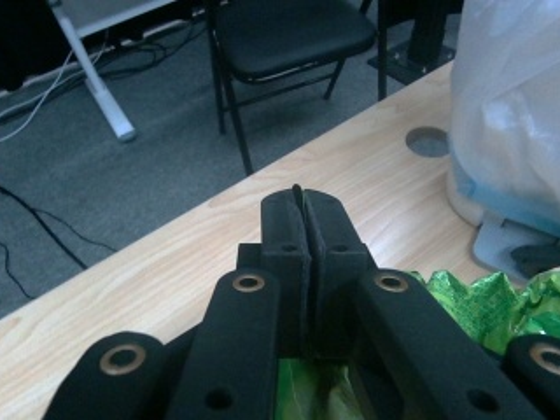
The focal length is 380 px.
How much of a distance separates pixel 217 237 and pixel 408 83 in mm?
1276

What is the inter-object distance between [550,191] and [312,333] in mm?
249

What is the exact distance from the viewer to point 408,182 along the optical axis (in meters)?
0.385

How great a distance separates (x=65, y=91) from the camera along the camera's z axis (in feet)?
5.278

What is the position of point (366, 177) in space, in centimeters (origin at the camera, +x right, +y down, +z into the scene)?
(8.8, -3.3, 39.4)

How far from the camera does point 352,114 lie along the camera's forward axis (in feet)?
4.419

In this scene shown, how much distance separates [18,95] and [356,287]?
1.997 metres

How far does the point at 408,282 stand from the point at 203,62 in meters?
1.745

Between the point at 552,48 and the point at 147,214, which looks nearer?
the point at 552,48

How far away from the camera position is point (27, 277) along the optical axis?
3.441 ft

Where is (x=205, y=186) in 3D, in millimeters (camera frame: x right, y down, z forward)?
(-238, -75, 1204)

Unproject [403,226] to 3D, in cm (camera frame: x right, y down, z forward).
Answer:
(11.3, 1.5, 35.4)

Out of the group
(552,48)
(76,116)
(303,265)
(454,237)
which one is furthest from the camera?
(76,116)

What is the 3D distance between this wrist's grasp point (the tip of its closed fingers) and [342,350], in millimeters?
38

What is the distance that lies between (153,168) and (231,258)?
1.021m

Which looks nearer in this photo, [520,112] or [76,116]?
[520,112]

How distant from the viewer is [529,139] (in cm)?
24.5

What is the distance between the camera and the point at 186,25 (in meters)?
1.876

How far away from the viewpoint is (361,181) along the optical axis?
392mm

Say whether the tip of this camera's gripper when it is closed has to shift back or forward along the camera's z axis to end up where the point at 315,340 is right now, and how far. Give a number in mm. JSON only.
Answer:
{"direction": "back", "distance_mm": 28}

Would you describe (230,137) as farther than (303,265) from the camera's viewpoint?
Yes

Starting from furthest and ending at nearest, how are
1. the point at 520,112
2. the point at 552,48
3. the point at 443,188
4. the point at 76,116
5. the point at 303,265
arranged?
the point at 76,116
the point at 443,188
the point at 520,112
the point at 552,48
the point at 303,265

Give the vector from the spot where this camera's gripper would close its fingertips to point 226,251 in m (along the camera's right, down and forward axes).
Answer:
(-0.054, 0.031, 0.238)

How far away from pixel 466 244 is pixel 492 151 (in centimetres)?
9.9

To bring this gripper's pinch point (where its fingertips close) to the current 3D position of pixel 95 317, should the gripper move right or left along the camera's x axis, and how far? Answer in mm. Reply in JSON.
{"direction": "left", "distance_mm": 164}

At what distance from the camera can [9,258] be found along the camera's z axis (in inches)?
43.00

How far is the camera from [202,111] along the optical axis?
1438mm
